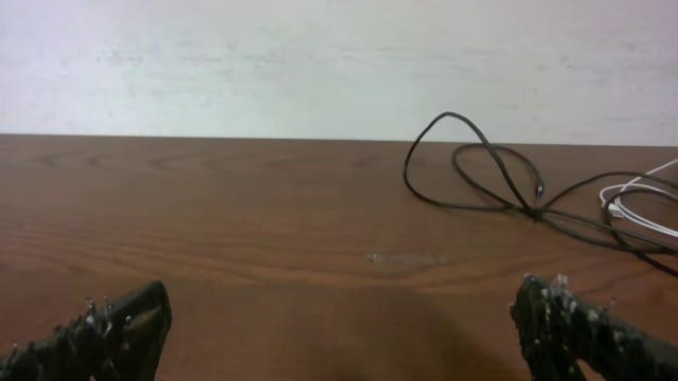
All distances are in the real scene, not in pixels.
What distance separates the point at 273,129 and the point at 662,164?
0.628 meters

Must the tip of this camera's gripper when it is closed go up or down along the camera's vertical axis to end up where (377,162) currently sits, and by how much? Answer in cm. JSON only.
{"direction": "up", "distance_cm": 7.7}

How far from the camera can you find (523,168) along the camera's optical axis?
518 millimetres

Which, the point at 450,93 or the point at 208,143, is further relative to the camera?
the point at 208,143

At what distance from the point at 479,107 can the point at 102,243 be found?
577 mm

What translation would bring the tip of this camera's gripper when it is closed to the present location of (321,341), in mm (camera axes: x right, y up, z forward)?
(-11, -89, 182)

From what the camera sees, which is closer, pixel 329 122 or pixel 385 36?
pixel 385 36

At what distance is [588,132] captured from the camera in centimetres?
58.1

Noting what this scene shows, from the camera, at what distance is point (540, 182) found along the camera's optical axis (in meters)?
0.479

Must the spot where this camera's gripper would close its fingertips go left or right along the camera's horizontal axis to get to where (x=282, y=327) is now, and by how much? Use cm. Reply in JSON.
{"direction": "left", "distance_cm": 4.5}

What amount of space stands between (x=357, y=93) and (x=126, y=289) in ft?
1.425

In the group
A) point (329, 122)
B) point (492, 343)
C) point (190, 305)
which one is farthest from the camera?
point (329, 122)

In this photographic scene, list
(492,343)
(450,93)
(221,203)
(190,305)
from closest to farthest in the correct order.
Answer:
(492,343) < (190,305) < (221,203) < (450,93)

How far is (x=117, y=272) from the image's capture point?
1.142 ft

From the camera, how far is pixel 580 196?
449mm

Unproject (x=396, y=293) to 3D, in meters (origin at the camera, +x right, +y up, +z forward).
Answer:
(0.056, -0.097, 0.317)

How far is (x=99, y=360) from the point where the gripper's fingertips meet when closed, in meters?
0.054

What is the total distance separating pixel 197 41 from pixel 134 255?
0.369m

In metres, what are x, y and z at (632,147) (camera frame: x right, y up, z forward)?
(0.500, 0.070, 0.572)

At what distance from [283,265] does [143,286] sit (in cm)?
13.6

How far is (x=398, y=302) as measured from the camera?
12.16 inches

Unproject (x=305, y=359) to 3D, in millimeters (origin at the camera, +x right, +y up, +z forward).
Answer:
(-23, -132, 264)

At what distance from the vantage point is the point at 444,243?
1.233 ft

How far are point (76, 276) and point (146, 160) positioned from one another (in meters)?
0.269

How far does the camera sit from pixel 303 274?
1.120ft

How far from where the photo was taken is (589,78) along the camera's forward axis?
0.538 meters

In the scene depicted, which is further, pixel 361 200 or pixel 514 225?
pixel 361 200
